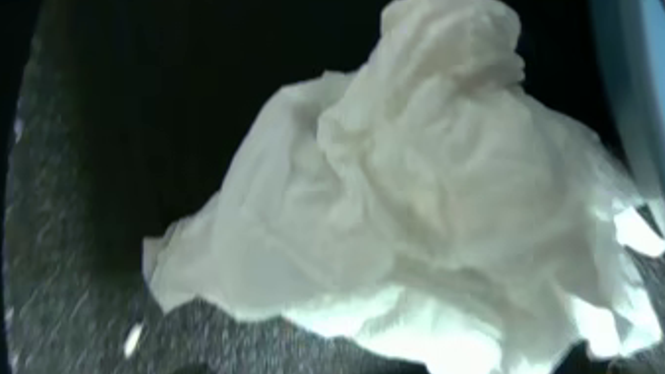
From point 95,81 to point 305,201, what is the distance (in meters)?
0.044

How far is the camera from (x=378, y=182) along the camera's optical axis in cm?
9.9

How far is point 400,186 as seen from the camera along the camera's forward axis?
0.098m

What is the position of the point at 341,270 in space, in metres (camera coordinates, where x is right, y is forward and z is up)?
(0.002, 0.100, -0.013)

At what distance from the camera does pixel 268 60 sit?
11.5 centimetres

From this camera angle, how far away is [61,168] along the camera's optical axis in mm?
118

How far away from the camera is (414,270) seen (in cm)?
9.9

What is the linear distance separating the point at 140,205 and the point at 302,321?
0.037m

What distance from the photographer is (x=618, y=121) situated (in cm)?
9.2

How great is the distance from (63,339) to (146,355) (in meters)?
0.015

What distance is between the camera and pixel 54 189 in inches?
4.66

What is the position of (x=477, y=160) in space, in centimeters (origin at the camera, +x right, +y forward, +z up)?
(2.2, 9.5, 0.4)

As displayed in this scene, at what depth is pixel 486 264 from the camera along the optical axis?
9.8 cm

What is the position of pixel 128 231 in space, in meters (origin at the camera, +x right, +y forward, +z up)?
(-0.036, 0.120, -0.008)

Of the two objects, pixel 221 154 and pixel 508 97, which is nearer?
pixel 508 97

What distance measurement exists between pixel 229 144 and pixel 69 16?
3.4 cm

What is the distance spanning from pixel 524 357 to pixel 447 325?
0.014 m

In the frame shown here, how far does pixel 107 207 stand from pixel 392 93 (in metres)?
0.056

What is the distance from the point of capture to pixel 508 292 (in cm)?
9.9

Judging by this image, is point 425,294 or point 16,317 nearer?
point 425,294

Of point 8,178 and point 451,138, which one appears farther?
point 8,178
